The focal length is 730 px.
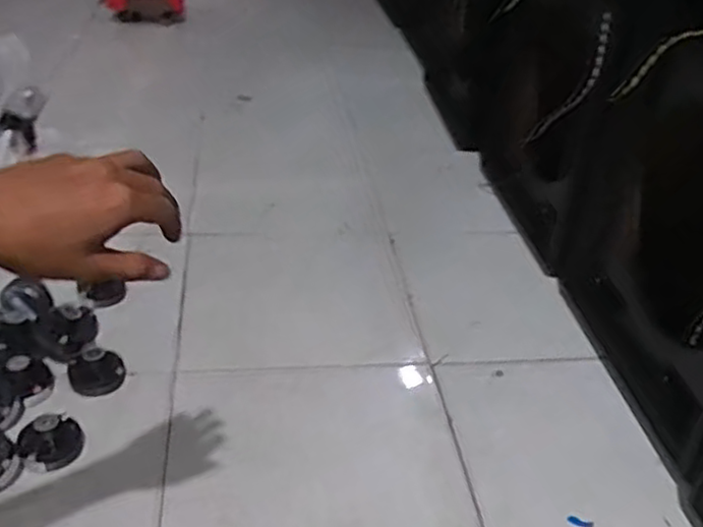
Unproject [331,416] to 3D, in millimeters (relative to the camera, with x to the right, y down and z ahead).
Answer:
(-29, 223, 1064)

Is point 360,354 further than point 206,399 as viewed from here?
Yes

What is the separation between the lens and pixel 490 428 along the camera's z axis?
1.07 meters

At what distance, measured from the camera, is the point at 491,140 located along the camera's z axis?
1.75m

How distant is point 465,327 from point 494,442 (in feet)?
1.00

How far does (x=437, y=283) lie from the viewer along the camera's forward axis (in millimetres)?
1352

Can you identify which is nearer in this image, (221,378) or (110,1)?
(221,378)

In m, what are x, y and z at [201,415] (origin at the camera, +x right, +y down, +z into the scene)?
(-0.208, 0.212, 1.019)

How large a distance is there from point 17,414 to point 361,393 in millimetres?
475

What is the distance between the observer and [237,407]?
1.04m

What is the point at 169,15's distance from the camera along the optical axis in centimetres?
221.5

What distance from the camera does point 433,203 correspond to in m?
1.56

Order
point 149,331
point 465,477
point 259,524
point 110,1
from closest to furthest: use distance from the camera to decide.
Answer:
point 259,524
point 465,477
point 149,331
point 110,1

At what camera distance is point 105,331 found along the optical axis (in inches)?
45.18

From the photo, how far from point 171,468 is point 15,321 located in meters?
0.34

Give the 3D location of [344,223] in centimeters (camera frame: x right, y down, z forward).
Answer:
(-1.4, -8.2, 148.4)

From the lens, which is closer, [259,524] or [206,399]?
[259,524]

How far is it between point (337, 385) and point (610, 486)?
416 mm

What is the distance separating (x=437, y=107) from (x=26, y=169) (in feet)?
5.00

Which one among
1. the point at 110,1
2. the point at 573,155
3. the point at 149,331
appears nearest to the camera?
the point at 149,331

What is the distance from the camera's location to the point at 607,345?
1244mm

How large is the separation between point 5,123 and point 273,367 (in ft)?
2.23

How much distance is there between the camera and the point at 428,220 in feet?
4.93
